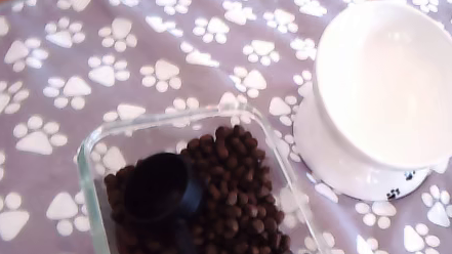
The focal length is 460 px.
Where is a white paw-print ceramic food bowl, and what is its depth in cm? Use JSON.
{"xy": [386, 114], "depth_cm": 35.8}
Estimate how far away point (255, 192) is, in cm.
29.4
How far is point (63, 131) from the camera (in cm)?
33.6
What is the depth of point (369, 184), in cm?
35.6
